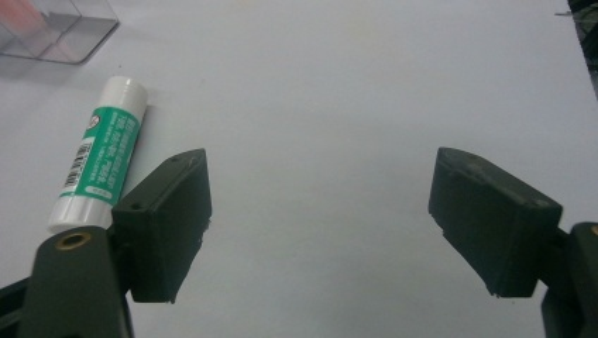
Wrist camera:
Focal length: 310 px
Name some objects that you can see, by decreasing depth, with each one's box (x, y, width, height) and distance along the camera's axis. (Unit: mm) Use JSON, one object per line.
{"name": "clear plastic holder", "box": [0, 0, 118, 63], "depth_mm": 226}
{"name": "green glue stick", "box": [49, 76, 99, 158], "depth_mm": 152}

